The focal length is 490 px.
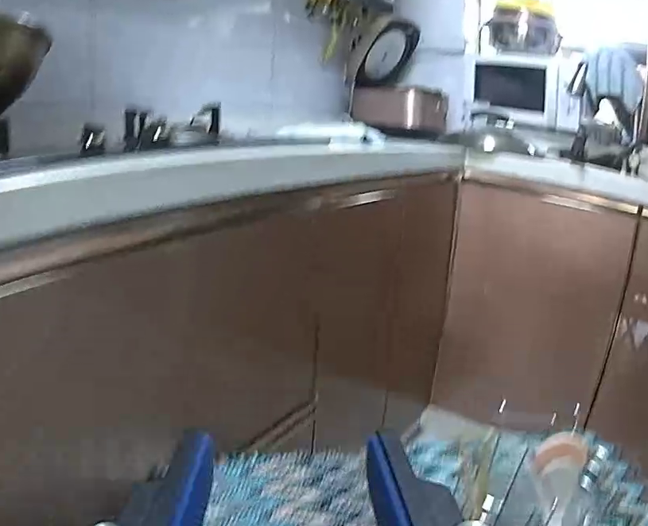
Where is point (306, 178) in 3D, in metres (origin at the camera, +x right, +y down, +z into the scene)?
(-0.021, -0.107, 0.610)

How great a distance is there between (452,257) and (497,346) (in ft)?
0.849

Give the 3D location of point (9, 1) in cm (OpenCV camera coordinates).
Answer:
(-57.8, -51.9, 68.7)

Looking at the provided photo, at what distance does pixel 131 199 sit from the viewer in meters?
0.398

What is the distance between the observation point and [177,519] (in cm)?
7.7

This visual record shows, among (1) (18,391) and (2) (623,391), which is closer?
(1) (18,391)

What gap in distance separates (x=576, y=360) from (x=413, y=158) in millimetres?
652

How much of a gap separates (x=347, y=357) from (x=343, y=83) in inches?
45.32

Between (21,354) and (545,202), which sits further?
(545,202)

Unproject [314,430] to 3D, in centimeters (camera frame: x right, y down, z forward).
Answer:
(-1.4, 27.9, 78.4)

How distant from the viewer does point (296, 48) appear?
1424 mm

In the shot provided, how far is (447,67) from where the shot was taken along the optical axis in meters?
1.631

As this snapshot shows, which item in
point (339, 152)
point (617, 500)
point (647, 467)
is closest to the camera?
point (617, 500)

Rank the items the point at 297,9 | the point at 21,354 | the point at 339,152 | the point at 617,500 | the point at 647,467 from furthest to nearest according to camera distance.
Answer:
the point at 297,9, the point at 647,467, the point at 339,152, the point at 617,500, the point at 21,354

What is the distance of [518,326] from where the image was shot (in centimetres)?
114.6

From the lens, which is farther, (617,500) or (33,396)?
(617,500)

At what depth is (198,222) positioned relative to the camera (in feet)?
1.571

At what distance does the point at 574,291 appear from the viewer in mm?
1048

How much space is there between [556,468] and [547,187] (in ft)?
2.764

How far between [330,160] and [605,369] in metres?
0.872

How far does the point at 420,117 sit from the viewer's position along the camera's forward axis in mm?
1485

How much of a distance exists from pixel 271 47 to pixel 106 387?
1.186 m

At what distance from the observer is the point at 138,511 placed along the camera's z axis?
0.078 meters
